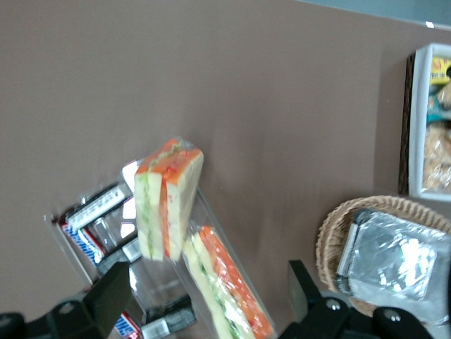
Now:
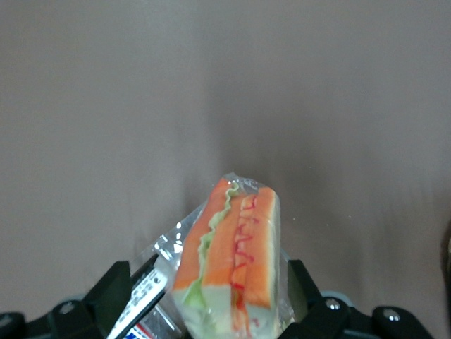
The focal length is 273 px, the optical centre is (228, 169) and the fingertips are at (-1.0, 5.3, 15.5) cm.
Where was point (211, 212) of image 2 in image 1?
[160, 151]
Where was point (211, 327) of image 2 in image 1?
[148, 202]
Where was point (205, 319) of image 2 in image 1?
[146, 195]
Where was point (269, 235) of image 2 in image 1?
[189, 168]
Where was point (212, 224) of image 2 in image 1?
[160, 157]
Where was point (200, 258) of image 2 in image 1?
[150, 169]
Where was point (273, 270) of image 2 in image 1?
[184, 177]
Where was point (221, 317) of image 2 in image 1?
[154, 193]
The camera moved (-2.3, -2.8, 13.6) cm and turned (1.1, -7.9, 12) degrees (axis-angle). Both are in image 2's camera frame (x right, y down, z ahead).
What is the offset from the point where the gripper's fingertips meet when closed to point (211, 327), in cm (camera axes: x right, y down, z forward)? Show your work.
Same point in image 1: (148, 202)
Lens distortion: small
With the camera's turn undone = (148, 202) rotated by (-1.1, 7.9, -12) degrees = (196, 218)
Parallax in y = 218 - 327 = -109 px
Pixels from centre = 218 - 169 = 49 px
Depth = (focal length × move down - pixels from centre × move ahead) / parallax = (273 × (-2.8) - 49 × 13.6) / (-109) = (-764.4 - 666.4) / (-109) = -1430.8 / (-109) = 13.1 cm
Right of the camera = (x - centre x) × depth / focal length = (211 - 228) × 13.1 / 273 = -0.8 cm
Down from the camera = (y - centre y) × depth / focal length = (327 - 169) × 13.1 / 273 = 7.6 cm
Offset = (right, down, depth) - fingertips = (-0.8, 7.6, 13.1) - (-1.0, 5.3, 15.5) = (0.2, 2.3, -2.4) cm
Is that point where the fingertips would close? no
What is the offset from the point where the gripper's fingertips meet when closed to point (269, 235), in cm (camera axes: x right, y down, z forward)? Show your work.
Same point in image 1: (189, 168)
Lens distortion: small
With the camera's turn undone = (189, 168) rotated by (-1.1, 7.9, -12) degrees = (228, 177)
Parallax in y = 177 - 235 = -58 px
Pixels from centre = 177 - 169 = 8 px
Depth = (focal length × move down - pixels from centre × move ahead) / parallax = (273 × (-2.8) - 8 × 13.6) / (-58) = (-764.4 - 108.8) / (-58) = -873.2 / (-58) = 15.1 cm
Right of the camera = (x - centre x) × depth / focal length = (269 - 228) × 15.1 / 273 = 2.3 cm
Down from the camera = (y - centre y) × depth / focal length = (235 - 169) × 15.1 / 273 = 3.7 cm
Offset = (right, down, depth) - fingertips = (2.3, 3.7, 15.1) - (-1.0, 5.3, 15.5) = (3.3, -1.6, -0.4) cm
Is that point where the fingertips would close? maybe
